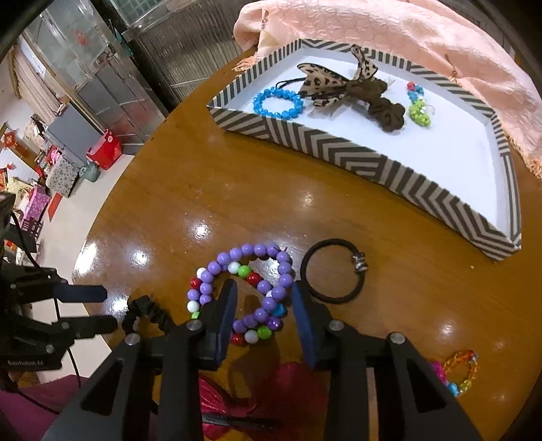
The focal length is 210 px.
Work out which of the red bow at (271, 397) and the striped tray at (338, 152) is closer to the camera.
the red bow
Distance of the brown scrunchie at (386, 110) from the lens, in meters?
0.151m
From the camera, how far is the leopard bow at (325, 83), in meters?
0.159m
